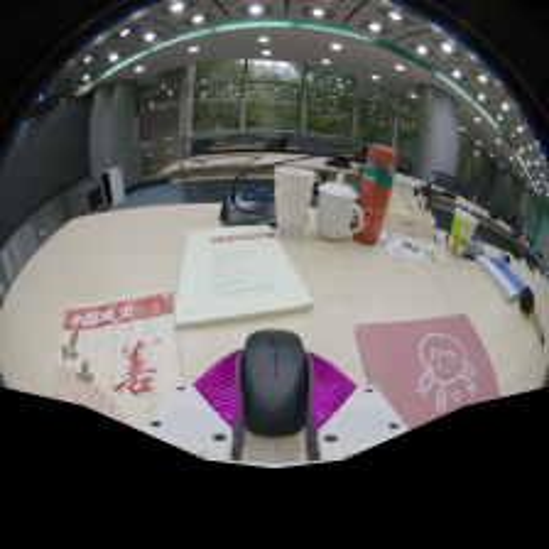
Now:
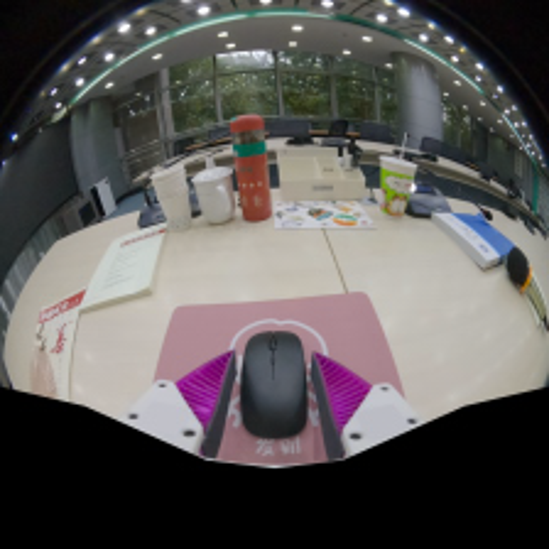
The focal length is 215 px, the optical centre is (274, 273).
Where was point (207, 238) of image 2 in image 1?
[333, 254]
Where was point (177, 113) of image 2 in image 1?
[196, 113]
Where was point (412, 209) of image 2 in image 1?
[465, 252]
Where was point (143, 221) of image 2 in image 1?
[229, 219]
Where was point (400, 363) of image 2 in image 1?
[490, 356]
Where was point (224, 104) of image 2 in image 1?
[245, 111]
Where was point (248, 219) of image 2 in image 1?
[361, 241]
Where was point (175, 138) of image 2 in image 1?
[192, 138]
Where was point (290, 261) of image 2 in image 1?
[418, 287]
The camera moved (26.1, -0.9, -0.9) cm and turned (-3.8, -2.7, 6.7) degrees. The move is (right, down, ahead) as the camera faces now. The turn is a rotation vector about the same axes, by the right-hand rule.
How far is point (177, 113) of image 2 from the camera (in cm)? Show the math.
Match in image 1: (196, 113)
Lens distortion: too large to triangulate
Depth by eye: about 350.8 cm
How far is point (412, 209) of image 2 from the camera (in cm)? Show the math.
Match in image 1: (465, 252)
Lens distortion: too large to triangulate
Depth by eye: about 42.7 cm
